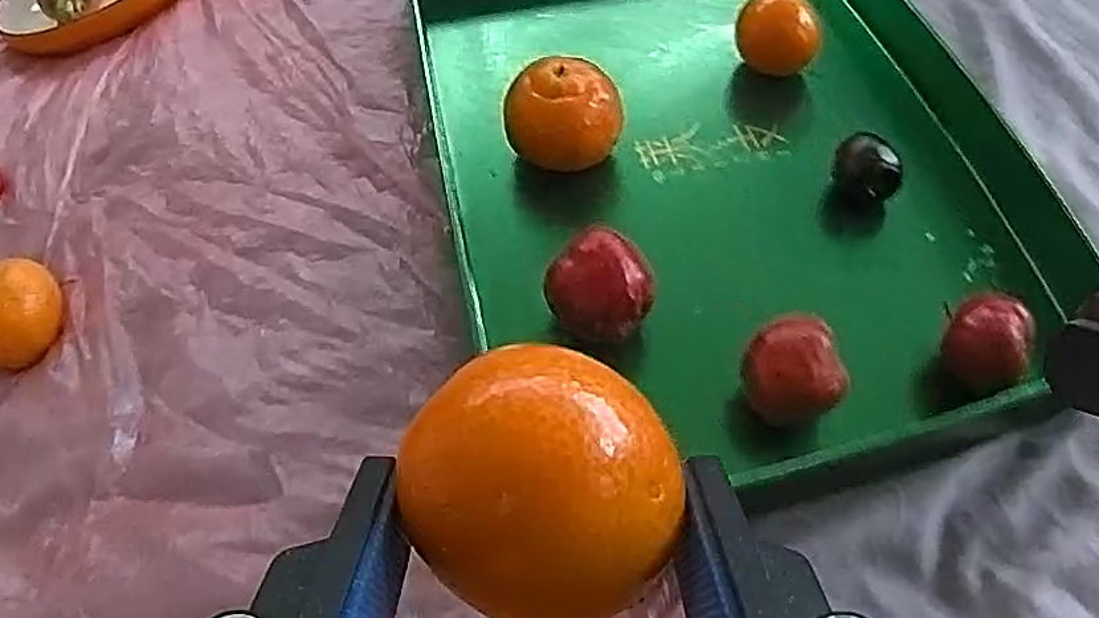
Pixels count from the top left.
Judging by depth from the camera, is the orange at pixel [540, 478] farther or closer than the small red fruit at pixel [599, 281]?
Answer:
Closer
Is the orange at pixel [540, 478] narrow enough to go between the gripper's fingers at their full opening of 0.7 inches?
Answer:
No
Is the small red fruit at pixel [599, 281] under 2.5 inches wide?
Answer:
Yes
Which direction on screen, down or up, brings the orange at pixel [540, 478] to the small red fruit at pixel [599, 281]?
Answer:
Up
